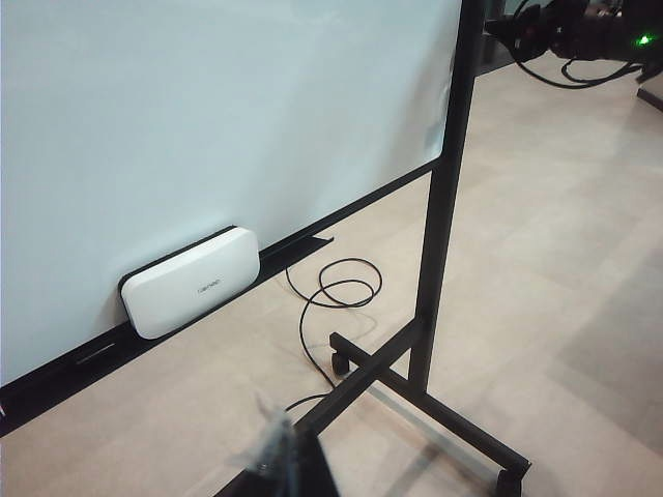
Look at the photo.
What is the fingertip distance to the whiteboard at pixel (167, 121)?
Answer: 32.9 cm
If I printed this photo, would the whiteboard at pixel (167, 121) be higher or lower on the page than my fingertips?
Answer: higher
